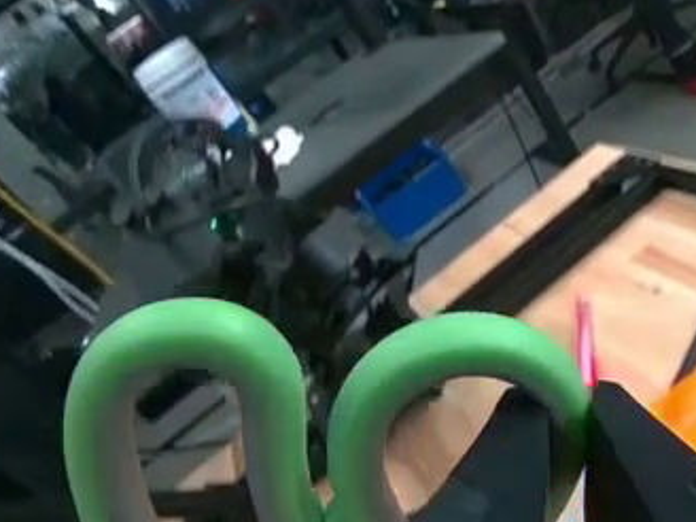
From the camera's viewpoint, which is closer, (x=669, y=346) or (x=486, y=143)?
(x=669, y=346)

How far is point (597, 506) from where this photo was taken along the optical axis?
0.254ft

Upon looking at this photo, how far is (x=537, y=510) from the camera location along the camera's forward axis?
0.062 metres

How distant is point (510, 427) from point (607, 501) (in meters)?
0.015

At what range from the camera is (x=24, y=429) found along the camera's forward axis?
285.9 cm

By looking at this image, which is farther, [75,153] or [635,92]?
[75,153]

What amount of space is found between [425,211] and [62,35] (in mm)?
1818

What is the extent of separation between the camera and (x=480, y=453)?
7.6 cm

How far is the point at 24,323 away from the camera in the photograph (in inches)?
138.72

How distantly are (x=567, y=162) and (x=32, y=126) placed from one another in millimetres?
2429

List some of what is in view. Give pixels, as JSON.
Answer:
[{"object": "green-handled scissors", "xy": [300, 421]}]

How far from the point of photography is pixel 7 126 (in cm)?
347.4

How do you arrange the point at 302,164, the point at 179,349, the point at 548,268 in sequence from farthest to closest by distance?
the point at 302,164 → the point at 548,268 → the point at 179,349

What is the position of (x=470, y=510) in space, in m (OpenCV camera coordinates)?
(0.012, 0.024, 0.063)

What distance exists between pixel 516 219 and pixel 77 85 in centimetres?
314.1

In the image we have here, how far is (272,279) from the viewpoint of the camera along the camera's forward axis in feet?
1.667

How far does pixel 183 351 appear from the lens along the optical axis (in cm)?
9.9

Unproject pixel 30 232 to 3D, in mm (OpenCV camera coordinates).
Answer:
(-1413, -123, 3513)
